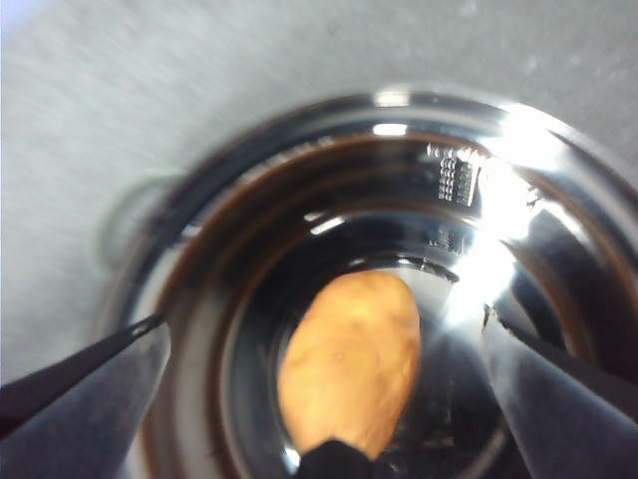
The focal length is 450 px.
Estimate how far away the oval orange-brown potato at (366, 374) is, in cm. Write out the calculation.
True span: about 6.5 cm
Endpoints: (278, 374), (416, 374)
Span in pixels = 416 - 278 = 138 px
Distance from the camera = focal length * true span / span in pixels = 450 * 6.5 / 138 = 21.2 cm
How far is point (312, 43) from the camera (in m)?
0.409
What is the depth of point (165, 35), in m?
0.453
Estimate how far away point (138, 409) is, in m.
0.112
